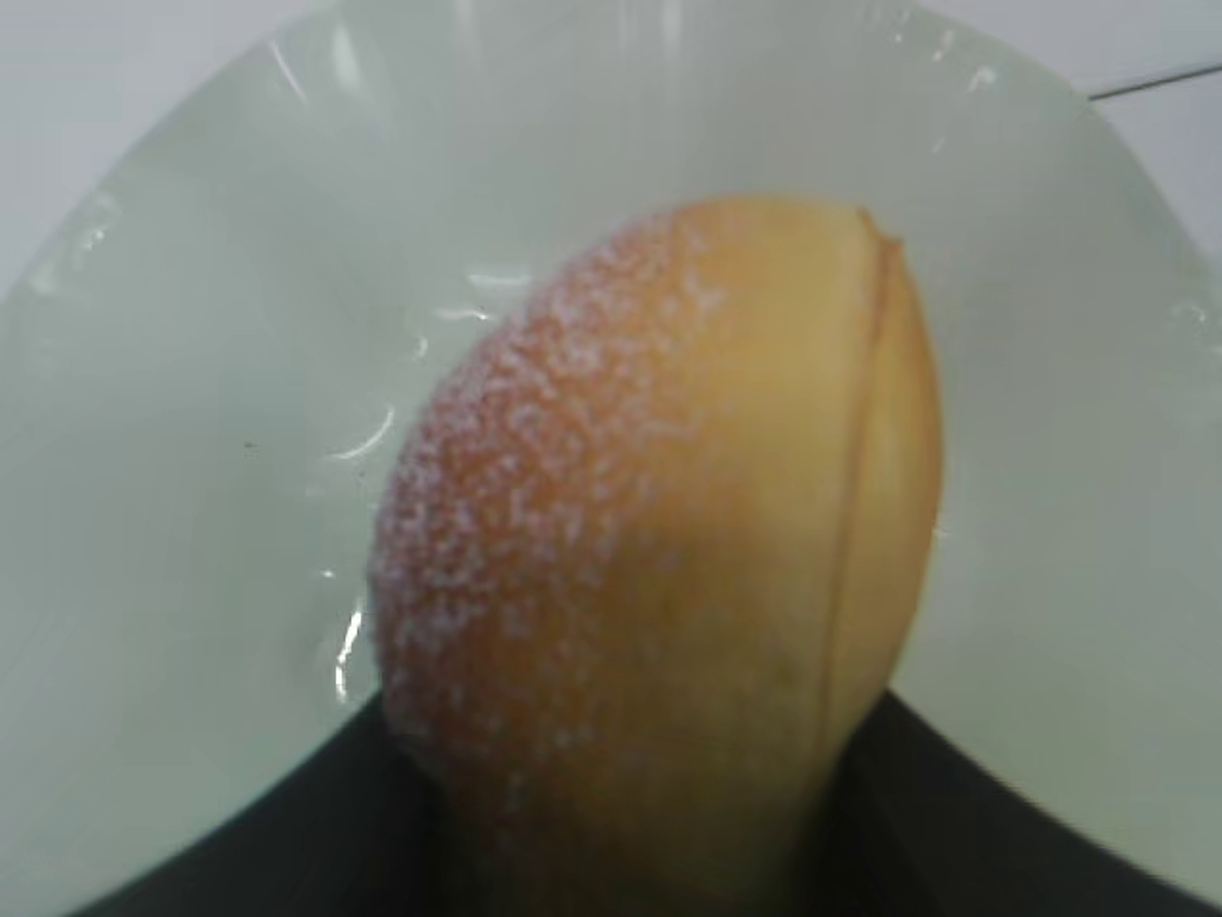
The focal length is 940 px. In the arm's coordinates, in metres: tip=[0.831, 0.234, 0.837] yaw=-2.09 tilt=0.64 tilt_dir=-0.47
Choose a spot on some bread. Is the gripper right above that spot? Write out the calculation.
Bread: pixel (671, 554)
Spot straight below the gripper: (630, 675)
Gap right in the picture ≈ 0.005 m
Gap up in the picture ≈ 0.010 m
Picture right, in the arm's axes = (cos(yaw), sin(yaw)) = (cos(-2.09), sin(-2.09)) = (-0.496, -0.868)
Picture up, in the arm's axes = (-sin(yaw), cos(yaw)) = (0.868, -0.496)
Move = gap right · picture right + gap up · picture up = 0.005 · (-0.496, -0.868) + 0.010 · (0.868, -0.496) = (0.006, -0.009) m
Target = tip + move = (0.831, 0.234) + (0.006, -0.009) = (0.837, 0.225) m
Distance to move = √(0.006² + (-0.009)²) = 0.011 m
Lined up (within 0.02 m)? 0.011 < 0.02, so yes
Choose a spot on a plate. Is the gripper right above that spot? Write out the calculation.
Plate: pixel (172, 438)
Spot straight below the gripper: (630, 675)
Gap right in the picture ≈ -0.084 m
Gap up in the picture ≈ 0.042 m
Picture right, in the arm's axes = (cos(yaw), sin(yaw)) = (cos(-2.09), sin(-2.09)) = (-0.496, -0.868)
Picture up, in the arm's axes = (-sin(yaw), cos(yaw)) = (0.868, -0.496)
Move = gap right · picture right + gap up · picture up = -0.084 · (-0.496, -0.868) + 0.042 · (0.868, -0.496) = (0.078, 0.052) m
Target = tip + move = (0.831, 0.234) + (0.078, 0.052) = (0.909, 0.286) m
Distance to move = √(0.078² + 0.052²) = 0.094 m
Lined up (within 0.02 m)? 0.094 ≥ 0.02, so no
